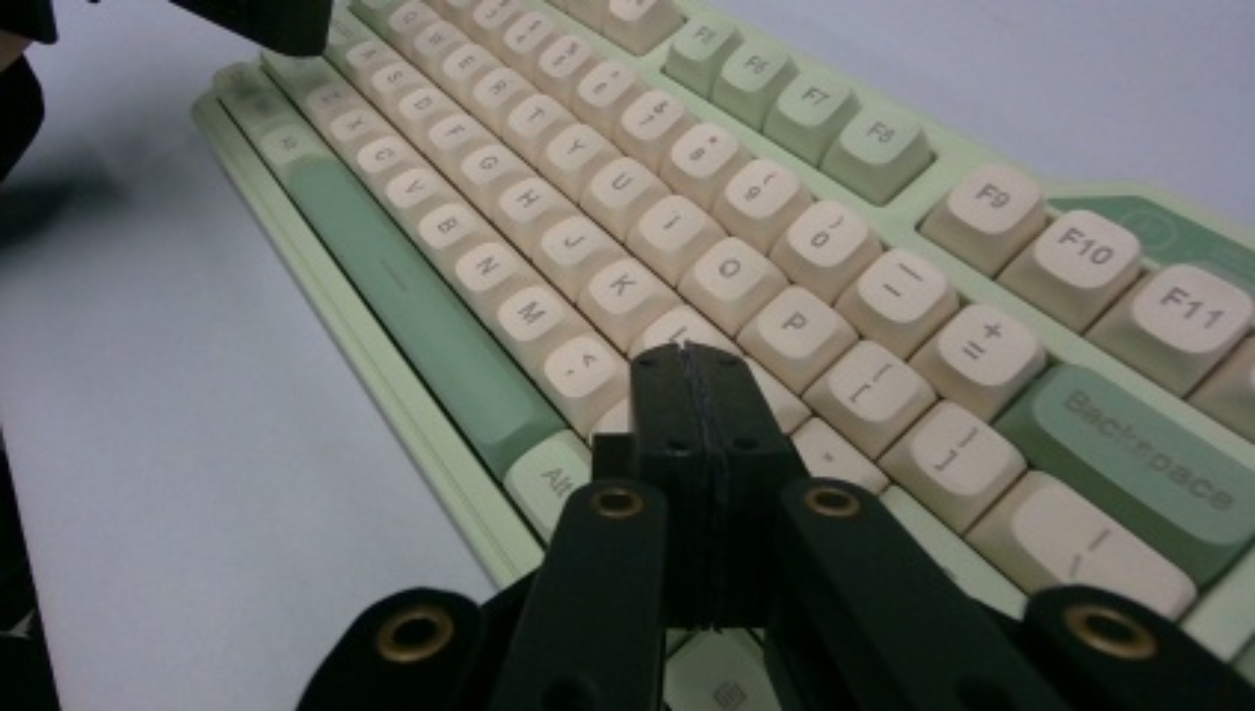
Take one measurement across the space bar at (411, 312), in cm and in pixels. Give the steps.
Real size ~ 1.7 cm
Opposite edges: (389, 330), (445, 286)
Size in the image = sqrt((445 - 389)**2 + (330 - 286)**2) = 71 px
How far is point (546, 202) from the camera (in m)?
0.159
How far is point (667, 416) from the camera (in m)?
0.077
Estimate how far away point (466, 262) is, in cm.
15.4
